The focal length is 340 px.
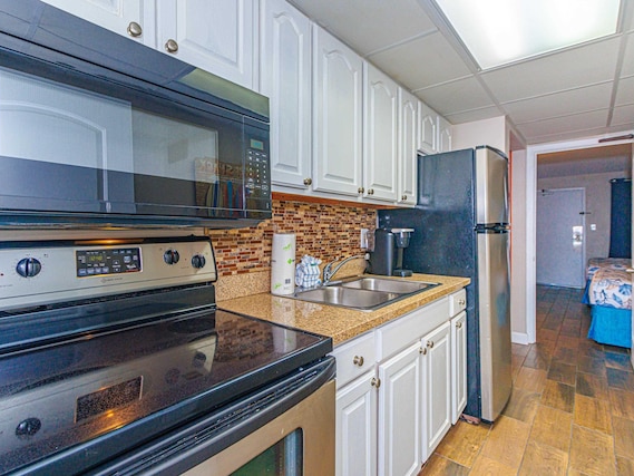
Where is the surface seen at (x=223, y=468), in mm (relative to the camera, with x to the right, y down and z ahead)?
(-174, 428, 621)

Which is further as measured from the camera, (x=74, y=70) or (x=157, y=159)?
(x=157, y=159)

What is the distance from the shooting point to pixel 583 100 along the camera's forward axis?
254cm

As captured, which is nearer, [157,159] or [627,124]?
[157,159]

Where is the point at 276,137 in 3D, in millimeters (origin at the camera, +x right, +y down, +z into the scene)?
(-154, -380, 1279)

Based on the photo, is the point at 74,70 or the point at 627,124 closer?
the point at 74,70

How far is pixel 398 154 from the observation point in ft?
6.87

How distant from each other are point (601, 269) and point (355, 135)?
421 centimetres

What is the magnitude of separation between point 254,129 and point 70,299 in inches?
28.0

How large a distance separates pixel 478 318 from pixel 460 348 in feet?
0.72

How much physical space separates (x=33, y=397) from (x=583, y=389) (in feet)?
10.8

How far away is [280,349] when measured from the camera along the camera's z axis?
0.83 metres

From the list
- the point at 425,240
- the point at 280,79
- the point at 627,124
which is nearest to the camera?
the point at 280,79

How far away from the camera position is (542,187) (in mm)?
7035

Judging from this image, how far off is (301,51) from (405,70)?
846mm

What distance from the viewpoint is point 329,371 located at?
0.90m

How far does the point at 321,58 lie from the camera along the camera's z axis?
1500 millimetres

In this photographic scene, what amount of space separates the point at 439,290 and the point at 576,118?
234 cm

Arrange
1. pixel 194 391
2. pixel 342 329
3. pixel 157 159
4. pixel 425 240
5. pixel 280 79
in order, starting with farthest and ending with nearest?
pixel 425 240, pixel 280 79, pixel 342 329, pixel 157 159, pixel 194 391

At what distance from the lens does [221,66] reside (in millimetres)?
1077

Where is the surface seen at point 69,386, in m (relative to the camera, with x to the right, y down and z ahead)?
(-0.46, 0.28, 0.61)

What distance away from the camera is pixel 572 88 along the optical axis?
2310 millimetres

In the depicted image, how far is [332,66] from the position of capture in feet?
5.14
